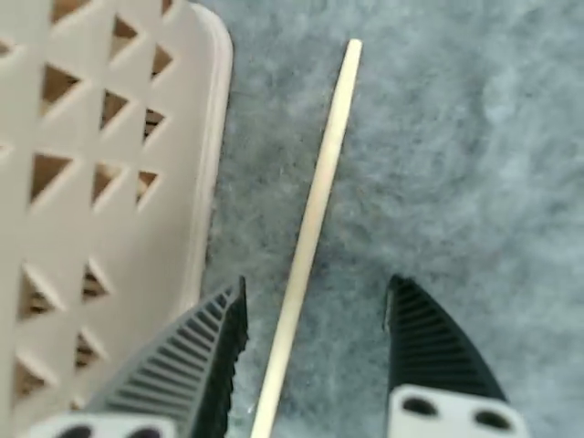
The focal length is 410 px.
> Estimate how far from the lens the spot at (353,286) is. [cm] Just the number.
13.8
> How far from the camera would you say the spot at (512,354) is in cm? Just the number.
12.9
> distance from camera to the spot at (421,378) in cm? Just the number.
8.5
